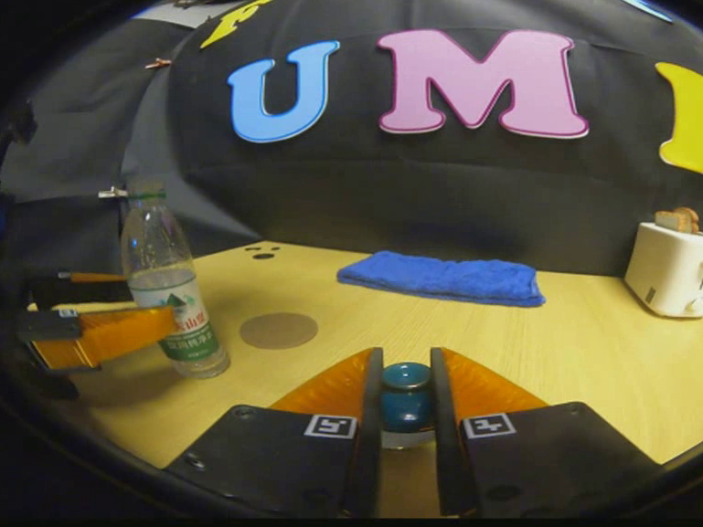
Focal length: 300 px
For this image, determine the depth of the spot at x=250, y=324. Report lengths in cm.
38.2 centimetres
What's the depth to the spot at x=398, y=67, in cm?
46.9 centimetres
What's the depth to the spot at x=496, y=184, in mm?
492 millimetres
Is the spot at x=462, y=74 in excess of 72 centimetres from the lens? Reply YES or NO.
NO
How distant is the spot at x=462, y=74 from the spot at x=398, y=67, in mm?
137 millimetres
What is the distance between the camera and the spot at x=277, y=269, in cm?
61.7 centimetres
